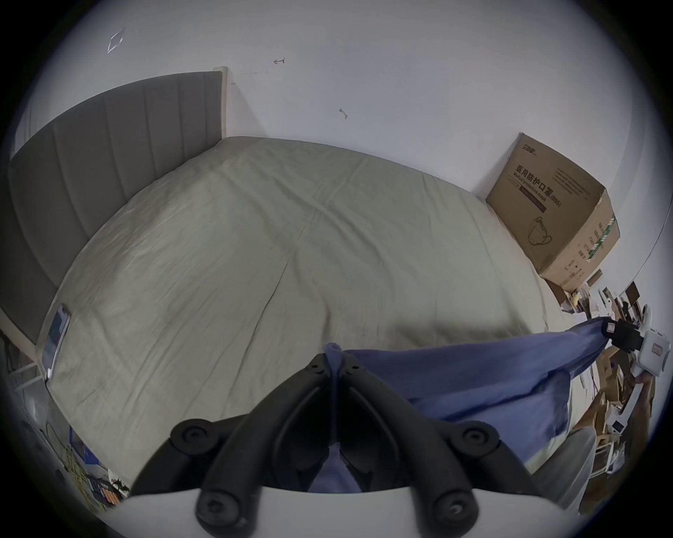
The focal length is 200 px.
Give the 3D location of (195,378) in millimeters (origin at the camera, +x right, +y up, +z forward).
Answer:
(-165, -128, 173)

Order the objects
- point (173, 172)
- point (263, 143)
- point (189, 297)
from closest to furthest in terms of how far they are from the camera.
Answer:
point (189, 297)
point (173, 172)
point (263, 143)

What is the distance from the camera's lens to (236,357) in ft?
0.672

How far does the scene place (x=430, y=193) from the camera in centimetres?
67.3

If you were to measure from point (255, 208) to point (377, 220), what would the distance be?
0.276 m

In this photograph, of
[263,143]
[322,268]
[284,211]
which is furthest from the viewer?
[263,143]

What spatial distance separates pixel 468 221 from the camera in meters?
0.598

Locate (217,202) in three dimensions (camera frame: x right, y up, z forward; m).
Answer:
(-0.272, 0.153, 0.385)

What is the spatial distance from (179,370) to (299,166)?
2.013 feet

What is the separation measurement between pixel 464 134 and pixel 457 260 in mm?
795

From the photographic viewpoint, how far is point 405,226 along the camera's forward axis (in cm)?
45.8

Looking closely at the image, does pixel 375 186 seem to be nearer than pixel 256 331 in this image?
No

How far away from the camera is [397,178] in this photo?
0.690 meters

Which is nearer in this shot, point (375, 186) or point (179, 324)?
point (179, 324)

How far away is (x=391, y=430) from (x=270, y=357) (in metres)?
0.198

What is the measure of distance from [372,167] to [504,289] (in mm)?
628

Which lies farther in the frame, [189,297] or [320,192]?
[320,192]

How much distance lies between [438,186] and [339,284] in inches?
29.71

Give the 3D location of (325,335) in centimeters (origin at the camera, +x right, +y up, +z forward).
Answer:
(-1.5, -8.5, 24.8)

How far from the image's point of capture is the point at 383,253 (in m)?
0.374

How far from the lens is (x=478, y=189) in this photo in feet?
3.015

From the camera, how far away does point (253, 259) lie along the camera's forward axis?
0.304 meters

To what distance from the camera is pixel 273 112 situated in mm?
722
